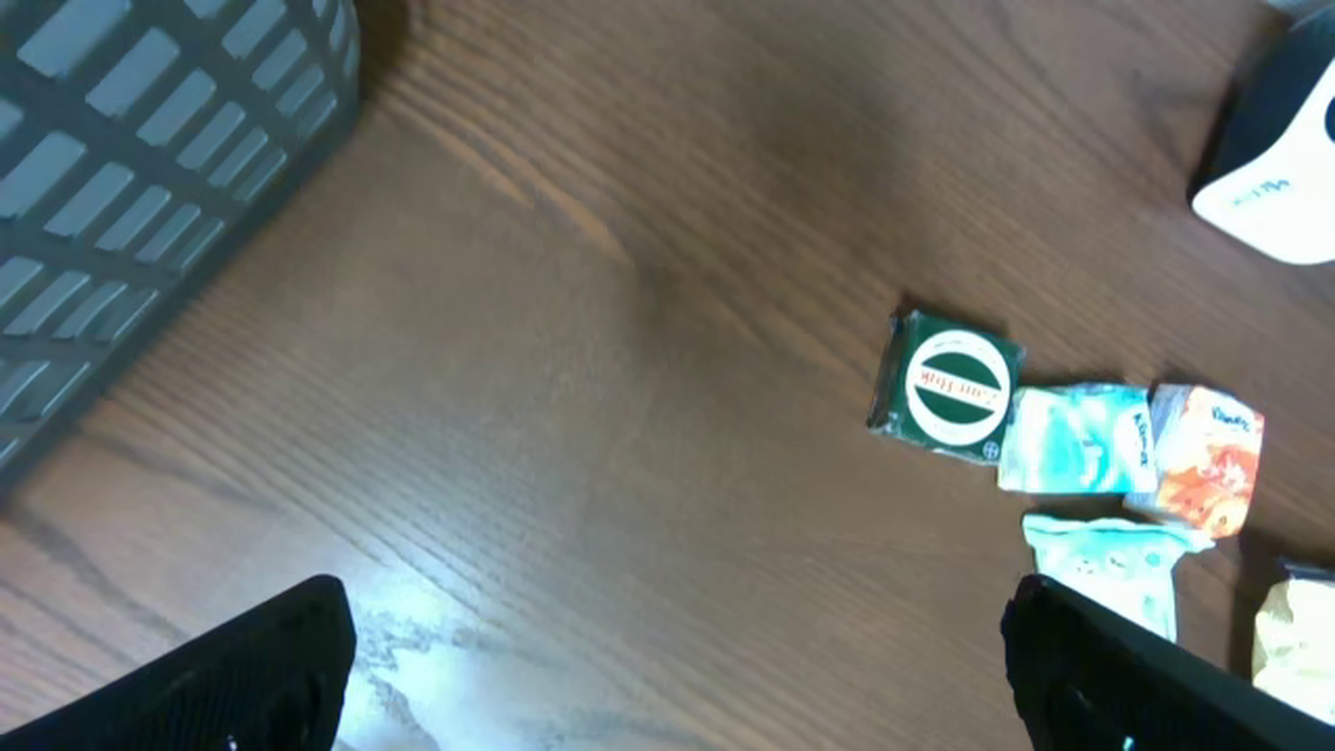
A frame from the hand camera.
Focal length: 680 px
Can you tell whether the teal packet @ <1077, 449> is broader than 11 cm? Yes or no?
No.
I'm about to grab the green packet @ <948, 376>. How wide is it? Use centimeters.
6.4 cm.
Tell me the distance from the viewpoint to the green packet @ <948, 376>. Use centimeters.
33.0 cm.
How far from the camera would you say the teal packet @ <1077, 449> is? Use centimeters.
33.2 cm.
